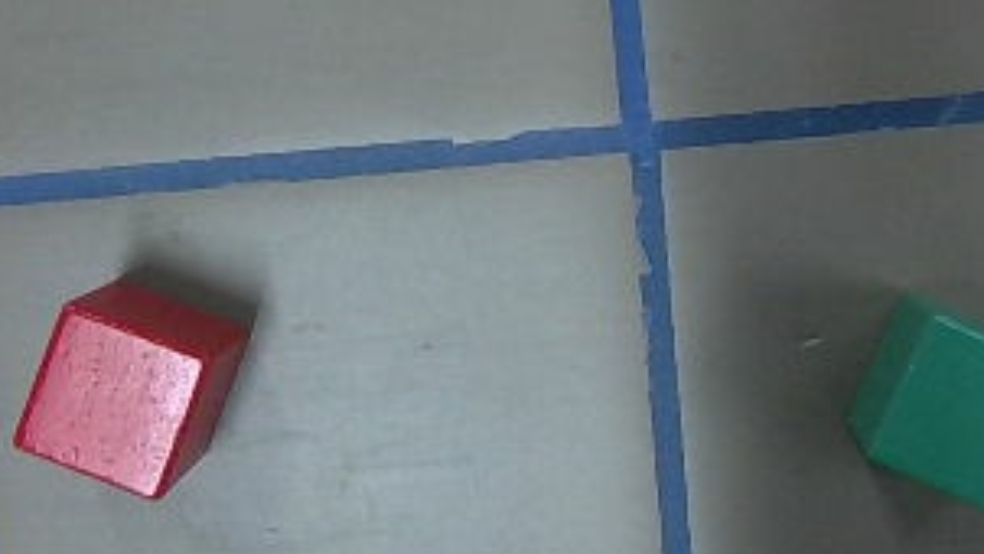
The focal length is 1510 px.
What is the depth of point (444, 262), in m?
0.51
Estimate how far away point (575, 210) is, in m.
0.51
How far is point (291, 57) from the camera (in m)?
0.51
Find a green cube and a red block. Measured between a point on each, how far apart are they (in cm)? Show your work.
Green cube: at (956, 408), depth ~ 45.9 cm
Red block: at (135, 376), depth ~ 46.8 cm
Gap across the image ~ 25.2 cm
Depth gap = 46.8 - 45.9 = 0.9 cm
Total distance = sqrt(gap across the image**2 + depth gap**2) = sqrt(25.2**2 + 0.9**2) = 25.2 cm
